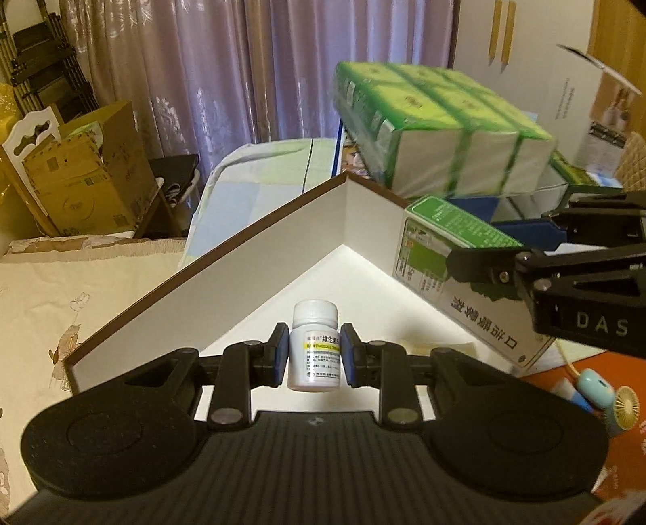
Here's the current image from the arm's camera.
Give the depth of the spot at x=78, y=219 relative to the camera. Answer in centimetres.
Roughly 82.9 cm.

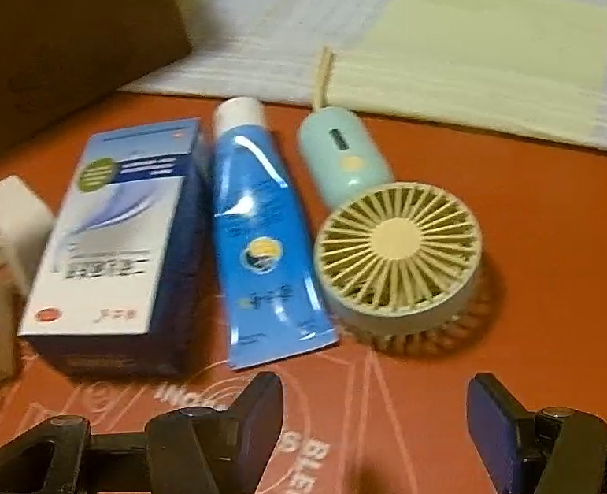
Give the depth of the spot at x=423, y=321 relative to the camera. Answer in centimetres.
Roughly 20.8 cm.

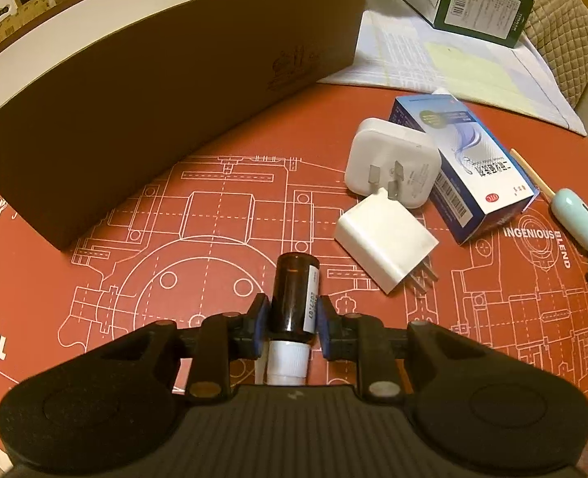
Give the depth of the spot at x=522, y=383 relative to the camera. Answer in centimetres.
Roughly 5.1 cm.

